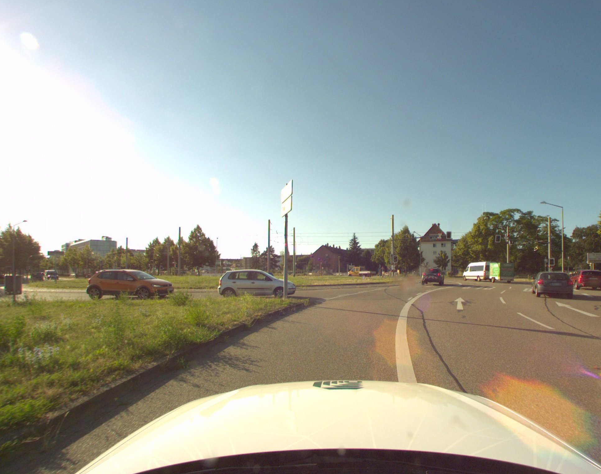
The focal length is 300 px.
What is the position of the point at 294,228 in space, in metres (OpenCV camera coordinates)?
(-0.85, -1.38, 53.67)

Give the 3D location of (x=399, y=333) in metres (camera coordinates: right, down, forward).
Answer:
(2.38, 2.27, 6.82)

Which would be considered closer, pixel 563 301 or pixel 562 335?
pixel 562 335

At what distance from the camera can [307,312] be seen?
9989 mm

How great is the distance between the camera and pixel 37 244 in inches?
3286

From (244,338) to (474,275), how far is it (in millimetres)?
41534

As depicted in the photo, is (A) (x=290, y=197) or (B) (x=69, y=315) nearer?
(B) (x=69, y=315)

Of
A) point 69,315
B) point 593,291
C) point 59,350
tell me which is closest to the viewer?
point 59,350

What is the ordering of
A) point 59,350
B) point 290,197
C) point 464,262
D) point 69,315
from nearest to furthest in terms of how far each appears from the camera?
point 59,350 < point 69,315 < point 290,197 < point 464,262

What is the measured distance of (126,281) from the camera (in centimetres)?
1556

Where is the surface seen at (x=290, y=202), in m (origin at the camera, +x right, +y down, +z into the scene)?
(-0.33, -1.32, 12.08)

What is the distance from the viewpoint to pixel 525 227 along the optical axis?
52050 millimetres

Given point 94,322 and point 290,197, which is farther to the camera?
point 290,197

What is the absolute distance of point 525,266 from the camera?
2457 inches

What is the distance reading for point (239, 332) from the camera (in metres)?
6.82

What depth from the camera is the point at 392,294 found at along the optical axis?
55.8 ft

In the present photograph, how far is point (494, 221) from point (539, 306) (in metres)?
51.0

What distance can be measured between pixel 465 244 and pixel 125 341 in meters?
60.4

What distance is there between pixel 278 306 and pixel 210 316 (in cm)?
354

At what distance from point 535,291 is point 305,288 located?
1484 cm

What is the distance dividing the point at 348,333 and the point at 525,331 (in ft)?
14.9

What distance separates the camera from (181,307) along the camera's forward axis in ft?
31.6

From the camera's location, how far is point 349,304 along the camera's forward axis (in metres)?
12.3
